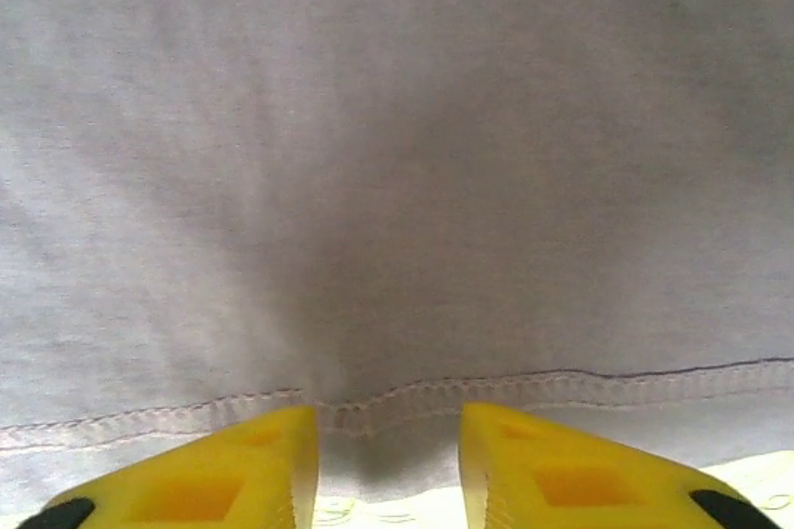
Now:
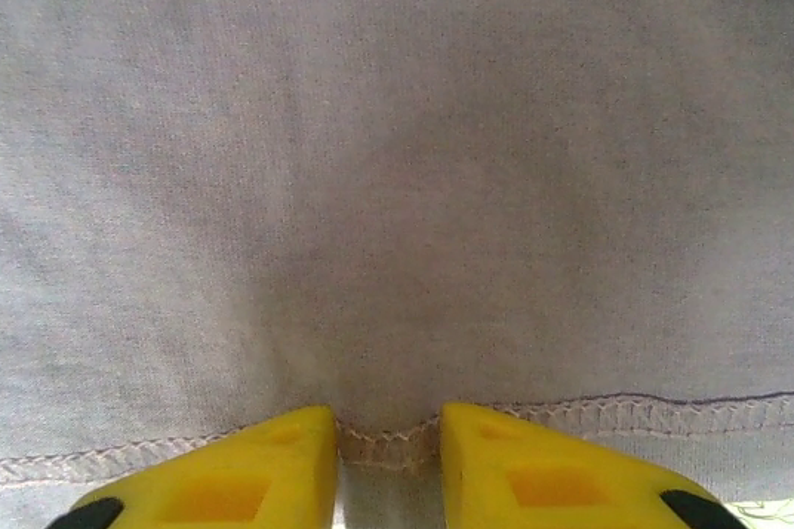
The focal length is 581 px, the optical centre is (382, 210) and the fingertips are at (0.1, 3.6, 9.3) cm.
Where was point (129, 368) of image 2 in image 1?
[123, 345]
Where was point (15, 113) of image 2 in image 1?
[27, 121]
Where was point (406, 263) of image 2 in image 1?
[364, 251]
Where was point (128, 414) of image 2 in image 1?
[120, 385]
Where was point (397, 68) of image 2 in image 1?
[352, 84]
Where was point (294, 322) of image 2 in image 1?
[267, 302]
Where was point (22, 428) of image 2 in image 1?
[28, 398]
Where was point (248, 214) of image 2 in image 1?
[225, 207]
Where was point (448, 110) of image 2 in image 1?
[398, 121]
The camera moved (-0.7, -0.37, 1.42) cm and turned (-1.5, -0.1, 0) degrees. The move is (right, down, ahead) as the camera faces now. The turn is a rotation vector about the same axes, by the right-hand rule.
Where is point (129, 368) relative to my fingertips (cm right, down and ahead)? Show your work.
Match in image 1: (123, 345)
Lens distortion: small
Corrected for the turn = (123, 345) rotated by (1.5, 0.1, 0) degrees = (126, 329)
Disparity in y = 329 − 368 = -39 px
Pixels from centre = 329 − 210 = 119 px
Depth = (focal length × move down − pixels from centre × move ahead) ÷ disparity = (581 × (-0.37) − 119 × 1.42) ÷ (-39) = (-214.97 − 168.98) ÷ (-39) = -383.95 ÷ (-39) = 9.8 cm
Right of the camera = (x − centre x) × depth ÷ focal length = (129 − 382) × 9.8 ÷ 581 = -4.3 cm
Down from the camera = (y − centre y) × depth ÷ focal length = (368 − 210) × 9.8 ÷ 581 = 2.7 cm
From the fingertips = (right, down, depth) − fingertips = (-4.3, 2.7, 9.8) − (0.1, 3.6, 9.3) = (-4.4, -0.9, 0.5) cm
Would the fingertips close on that exact spot? maybe
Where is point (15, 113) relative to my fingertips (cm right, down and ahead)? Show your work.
Match in image 1: (27, 121)
Lens distortion: small
Corrected for the turn = (27, 121) rotated by (1.5, 0.1, 0) degrees = (27, 105)
Disparity in x = 27 − 15 = 12 px
Pixels from centre = 27 − 382 = -355 px
Depth = (focal length × move right − pixels from centre × move ahead) ÷ disparity = (581 × (-0.7) − (-355) × 1.42) ÷ 12 = (-406.7 − (-504.1)) ÷ 12 = 97.4 ÷ 12 = 8.1 cm
Right of the camera = (x − centre x) × depth ÷ focal length = (15 − 382) × 8.1 ÷ 581 = -5.1 cm
Down from the camera = (y − centre y) × depth ÷ focal length = (113 − 210) × 8.1 ÷ 581 = -1.4 cm
From the fingertips = (right, down, depth) − fingertips = (-5.1, -1.4, 8.1) − (0.1, 3.6, 9.3) = (-5.2, -5.0, -1.2) cm
Would the fingertips close on that exact spot? no
